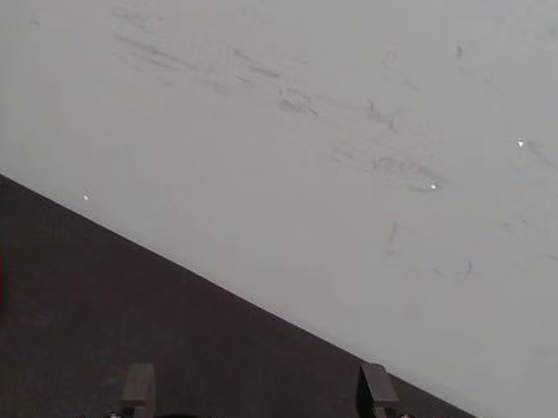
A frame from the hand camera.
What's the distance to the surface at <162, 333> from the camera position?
35.7 cm

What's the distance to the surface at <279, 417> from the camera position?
33.2 cm

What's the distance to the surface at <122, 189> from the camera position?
44.6 cm

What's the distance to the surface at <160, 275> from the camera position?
41.7 cm

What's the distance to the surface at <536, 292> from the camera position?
39.9 cm

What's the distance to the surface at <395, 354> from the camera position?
43.6 cm

